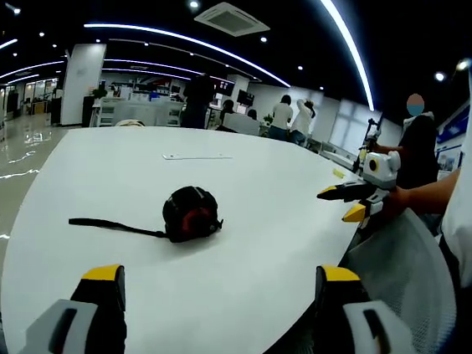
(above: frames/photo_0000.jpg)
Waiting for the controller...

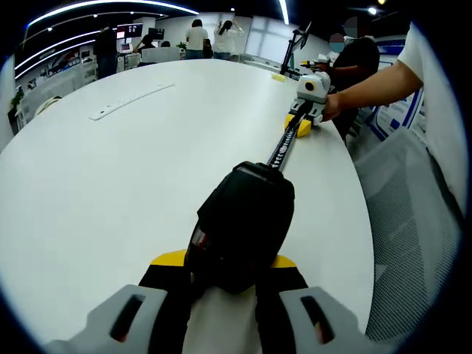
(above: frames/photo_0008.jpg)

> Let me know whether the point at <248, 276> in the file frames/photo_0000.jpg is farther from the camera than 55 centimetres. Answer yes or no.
no
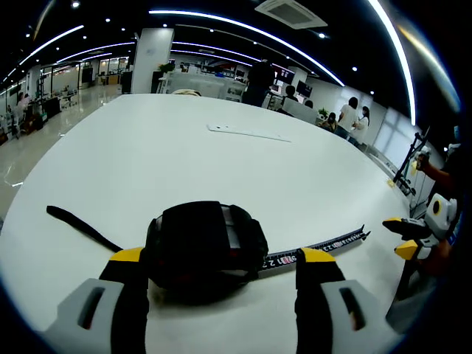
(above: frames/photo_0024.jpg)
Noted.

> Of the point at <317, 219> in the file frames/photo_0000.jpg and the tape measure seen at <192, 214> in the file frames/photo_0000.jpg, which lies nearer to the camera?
the tape measure seen at <192, 214> in the file frames/photo_0000.jpg
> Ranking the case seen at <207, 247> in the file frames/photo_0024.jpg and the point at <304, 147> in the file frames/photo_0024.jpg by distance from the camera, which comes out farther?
the point at <304, 147> in the file frames/photo_0024.jpg
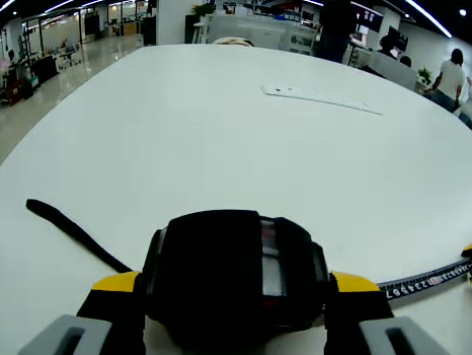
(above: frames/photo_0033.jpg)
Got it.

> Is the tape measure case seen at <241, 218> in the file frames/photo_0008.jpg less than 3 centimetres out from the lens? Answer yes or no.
no
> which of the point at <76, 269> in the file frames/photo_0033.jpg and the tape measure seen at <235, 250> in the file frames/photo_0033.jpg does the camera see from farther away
the point at <76, 269> in the file frames/photo_0033.jpg
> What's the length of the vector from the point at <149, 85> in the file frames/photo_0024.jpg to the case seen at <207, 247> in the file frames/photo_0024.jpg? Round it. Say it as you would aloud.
five hundred thirty-four centimetres
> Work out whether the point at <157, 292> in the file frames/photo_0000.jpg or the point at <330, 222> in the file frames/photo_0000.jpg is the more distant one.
the point at <330, 222> in the file frames/photo_0000.jpg
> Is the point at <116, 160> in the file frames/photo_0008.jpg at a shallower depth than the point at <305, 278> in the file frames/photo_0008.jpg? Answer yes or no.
no
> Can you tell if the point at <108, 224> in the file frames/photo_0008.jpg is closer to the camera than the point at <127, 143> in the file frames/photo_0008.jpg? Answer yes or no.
yes
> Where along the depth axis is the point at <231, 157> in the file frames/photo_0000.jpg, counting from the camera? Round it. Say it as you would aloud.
seventy-nine centimetres
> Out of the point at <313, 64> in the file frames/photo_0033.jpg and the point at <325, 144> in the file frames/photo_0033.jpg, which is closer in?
the point at <325, 144> in the file frames/photo_0033.jpg
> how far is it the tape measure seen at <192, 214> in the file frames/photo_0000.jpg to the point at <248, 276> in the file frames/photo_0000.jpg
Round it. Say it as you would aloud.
thirteen centimetres
